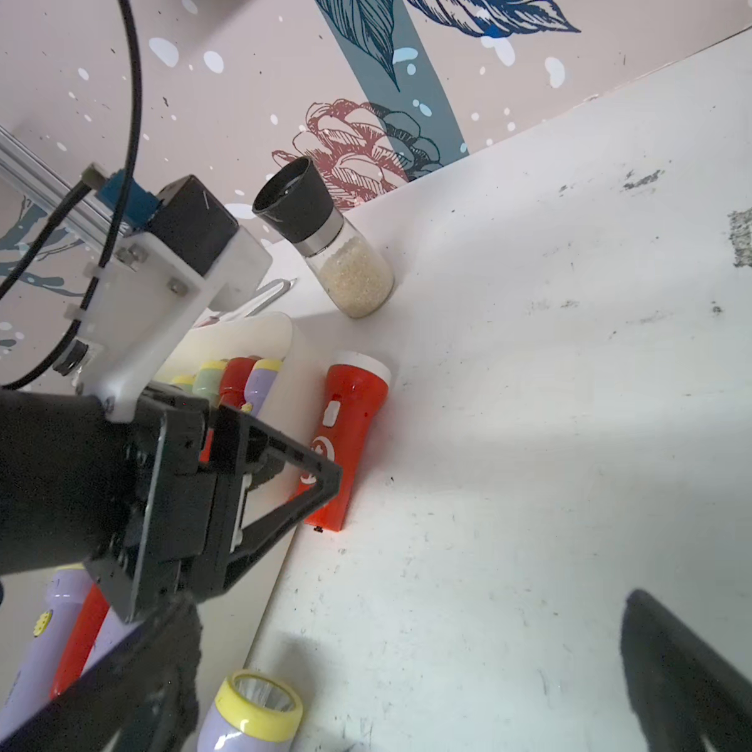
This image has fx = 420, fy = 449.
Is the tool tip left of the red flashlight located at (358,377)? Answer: No
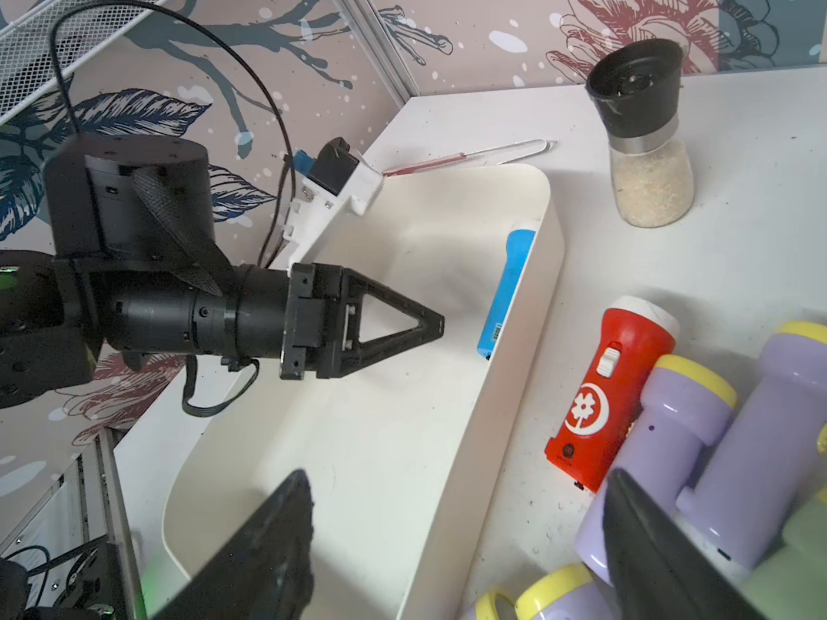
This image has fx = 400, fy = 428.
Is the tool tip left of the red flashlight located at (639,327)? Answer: Yes
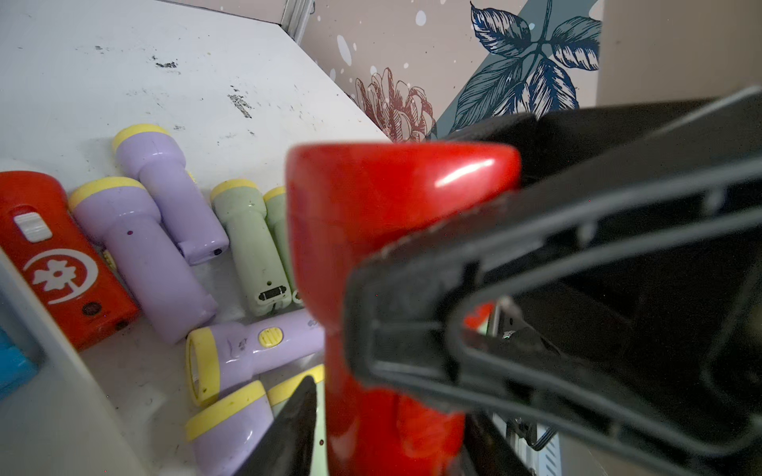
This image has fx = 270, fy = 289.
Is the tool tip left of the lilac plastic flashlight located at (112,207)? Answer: No
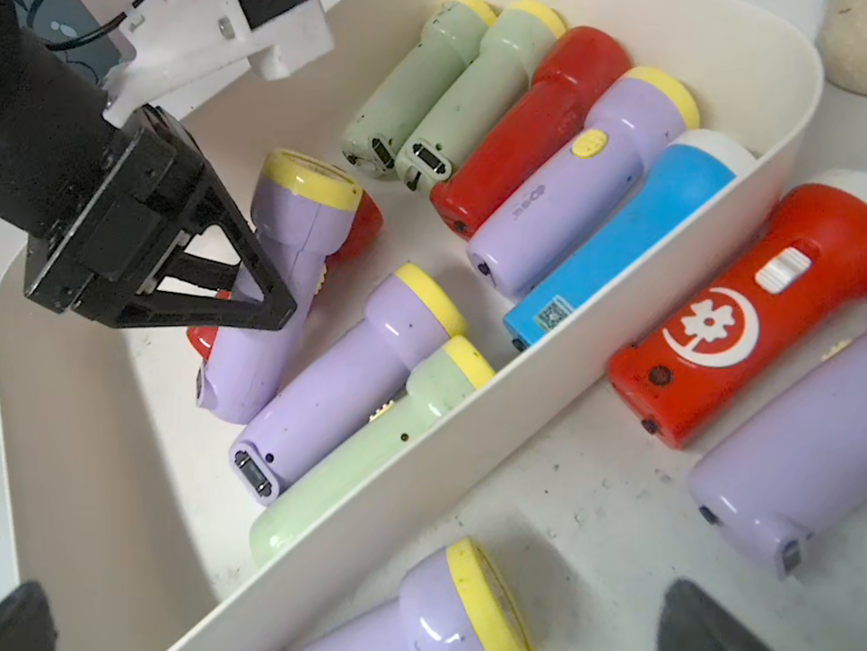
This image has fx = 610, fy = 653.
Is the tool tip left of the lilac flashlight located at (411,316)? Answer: Yes
